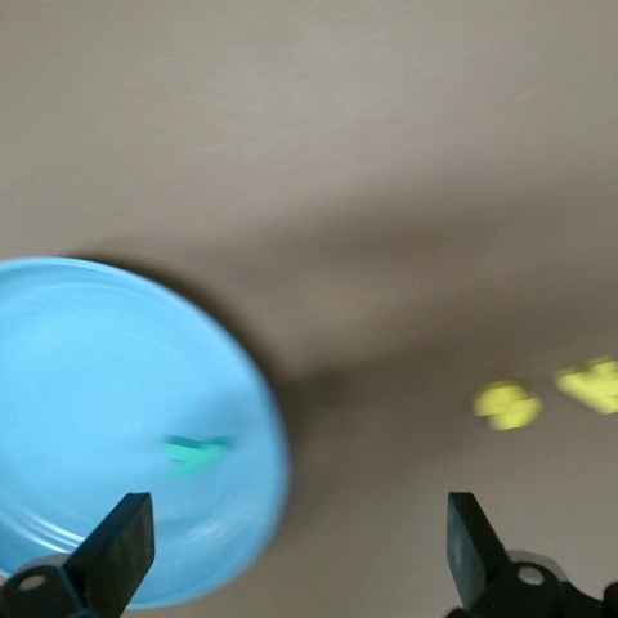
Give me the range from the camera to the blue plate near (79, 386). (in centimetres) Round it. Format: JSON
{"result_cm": 25}

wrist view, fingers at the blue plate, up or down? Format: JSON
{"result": "up"}

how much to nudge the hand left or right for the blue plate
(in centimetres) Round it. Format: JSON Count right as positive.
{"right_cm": -12}

